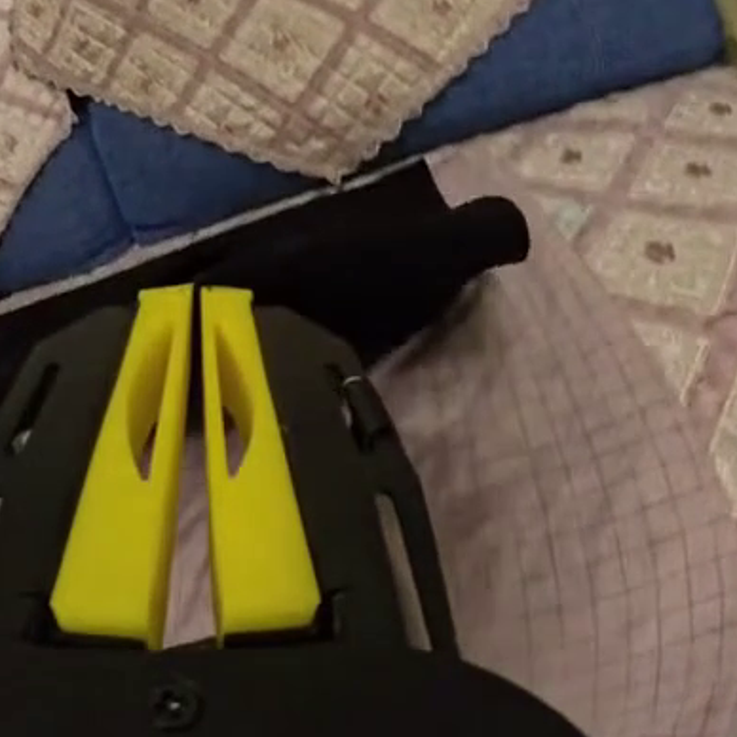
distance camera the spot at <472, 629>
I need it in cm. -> I'd say 36.0 cm.
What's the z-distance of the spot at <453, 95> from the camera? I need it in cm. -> It's 83.6 cm away.
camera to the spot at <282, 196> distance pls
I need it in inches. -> Roughly 38.3 in from the viewpoint.
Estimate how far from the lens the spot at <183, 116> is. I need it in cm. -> Approximately 86.1 cm.
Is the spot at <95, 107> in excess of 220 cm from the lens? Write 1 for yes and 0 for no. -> 0
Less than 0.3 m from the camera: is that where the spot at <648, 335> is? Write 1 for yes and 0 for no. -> 0
